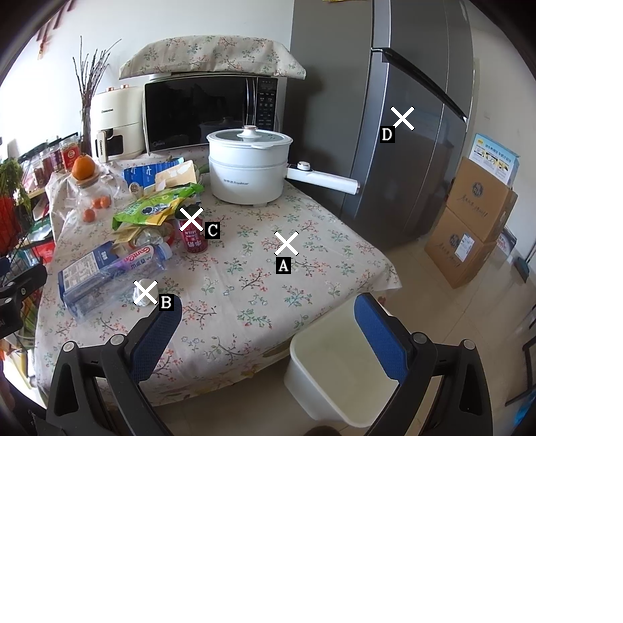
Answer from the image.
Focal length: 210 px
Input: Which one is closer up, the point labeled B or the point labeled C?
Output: point labeled B
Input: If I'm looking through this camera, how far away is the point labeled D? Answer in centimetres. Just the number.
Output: 45.5
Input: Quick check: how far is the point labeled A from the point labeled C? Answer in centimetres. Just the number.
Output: 20.5
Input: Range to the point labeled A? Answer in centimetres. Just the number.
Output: 44.4
